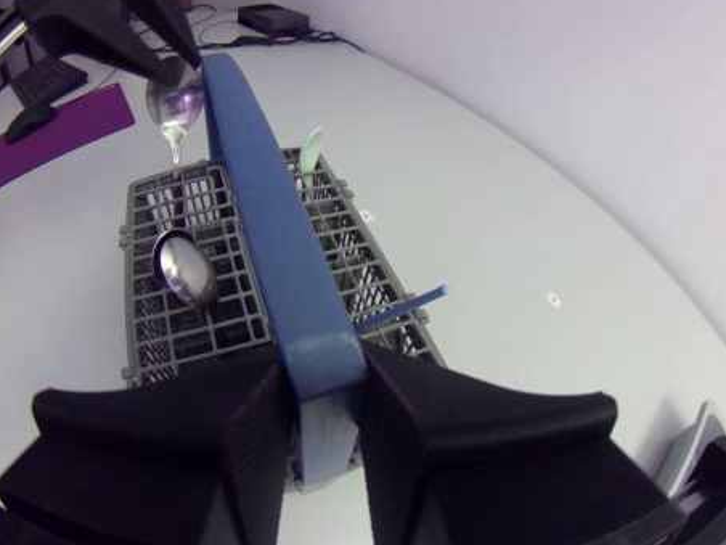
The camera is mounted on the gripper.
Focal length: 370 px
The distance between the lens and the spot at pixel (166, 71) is 135 millimetres.
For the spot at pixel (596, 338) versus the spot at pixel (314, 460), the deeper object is the spot at pixel (596, 338).
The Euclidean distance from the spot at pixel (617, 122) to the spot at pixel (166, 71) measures 594 millimetres.
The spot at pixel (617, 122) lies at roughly 434 millimetres from the camera.
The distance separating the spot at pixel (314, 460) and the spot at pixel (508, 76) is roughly 662 millimetres.
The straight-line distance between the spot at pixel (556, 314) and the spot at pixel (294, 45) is 818 millimetres.
